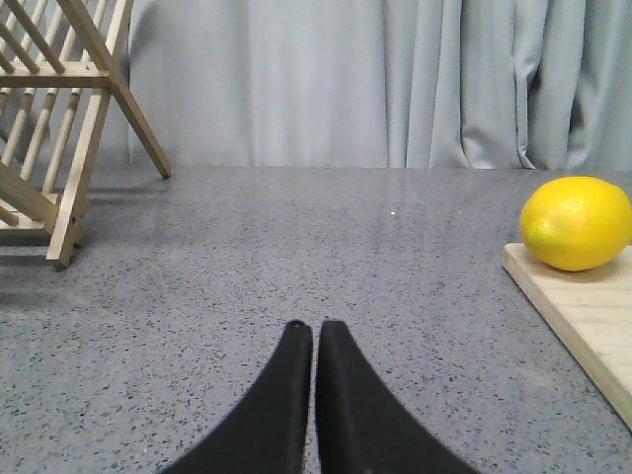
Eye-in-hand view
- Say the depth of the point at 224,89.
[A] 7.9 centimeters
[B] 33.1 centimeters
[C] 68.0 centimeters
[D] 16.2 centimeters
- C
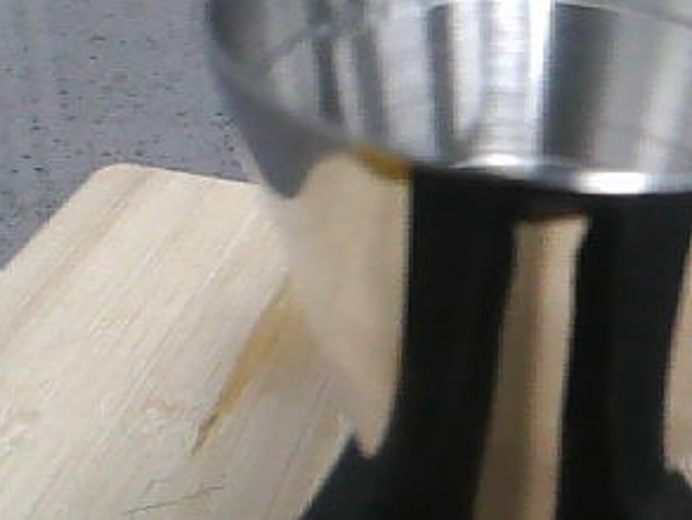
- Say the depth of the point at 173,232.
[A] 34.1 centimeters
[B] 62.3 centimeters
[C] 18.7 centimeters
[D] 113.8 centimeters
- A
